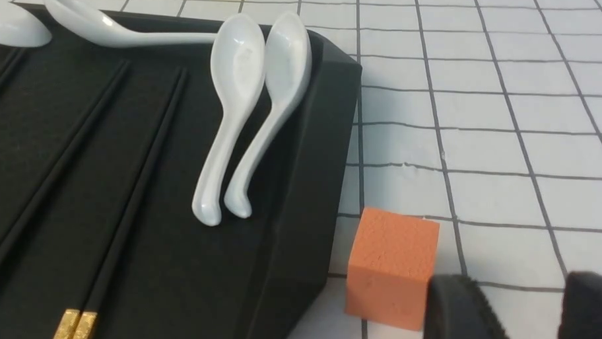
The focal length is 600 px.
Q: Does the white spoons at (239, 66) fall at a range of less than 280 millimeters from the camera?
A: Nope
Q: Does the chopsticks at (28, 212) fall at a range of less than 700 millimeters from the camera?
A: Yep
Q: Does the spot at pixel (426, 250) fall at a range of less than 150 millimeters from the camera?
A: Nope
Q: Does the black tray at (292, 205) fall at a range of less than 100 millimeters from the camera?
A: Nope
